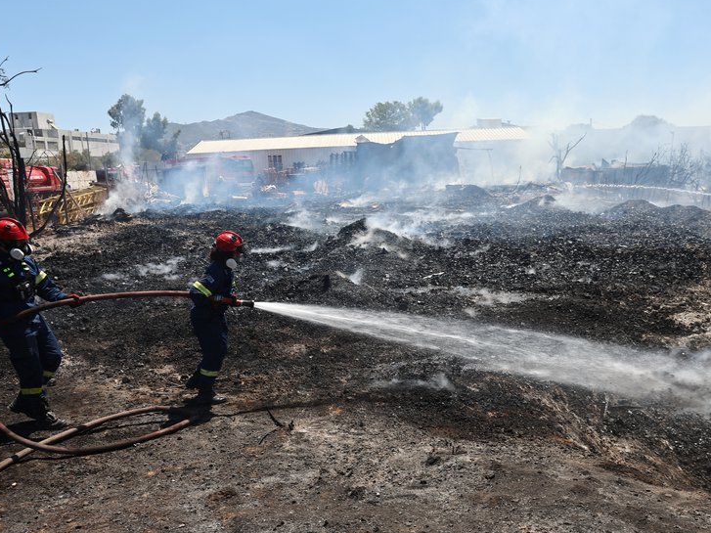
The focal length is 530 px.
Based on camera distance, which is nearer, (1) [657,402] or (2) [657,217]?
(1) [657,402]

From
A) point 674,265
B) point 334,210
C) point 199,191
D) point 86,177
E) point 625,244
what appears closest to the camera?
point 674,265

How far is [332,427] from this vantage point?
489 centimetres

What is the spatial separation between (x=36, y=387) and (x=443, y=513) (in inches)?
154

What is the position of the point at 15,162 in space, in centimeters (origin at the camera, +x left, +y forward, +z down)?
(737, 1210, -225)

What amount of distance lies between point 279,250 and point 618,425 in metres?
10.3

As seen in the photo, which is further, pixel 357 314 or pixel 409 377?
pixel 357 314

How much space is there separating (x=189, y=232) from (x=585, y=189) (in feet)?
79.1

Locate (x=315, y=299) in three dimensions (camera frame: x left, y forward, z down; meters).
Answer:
(0.67, 9.15, 0.57)

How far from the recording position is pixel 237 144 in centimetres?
5641

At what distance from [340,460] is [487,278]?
6.83 meters

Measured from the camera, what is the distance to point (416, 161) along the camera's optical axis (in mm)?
42872

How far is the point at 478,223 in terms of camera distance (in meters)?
18.8

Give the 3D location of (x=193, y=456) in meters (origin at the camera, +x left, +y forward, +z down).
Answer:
(1.33, 4.46, 1.56)

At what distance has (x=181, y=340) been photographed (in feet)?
24.5

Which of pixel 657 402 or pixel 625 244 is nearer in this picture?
pixel 657 402

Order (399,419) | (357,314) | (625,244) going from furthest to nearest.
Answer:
1. (625,244)
2. (357,314)
3. (399,419)

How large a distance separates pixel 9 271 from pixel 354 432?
11.4 feet

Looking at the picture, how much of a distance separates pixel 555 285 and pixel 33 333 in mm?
8162

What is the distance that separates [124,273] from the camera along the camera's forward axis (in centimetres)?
1158

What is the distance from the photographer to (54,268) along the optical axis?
11352 mm

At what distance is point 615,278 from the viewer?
9.82m

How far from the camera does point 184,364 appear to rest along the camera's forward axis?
6.76 meters
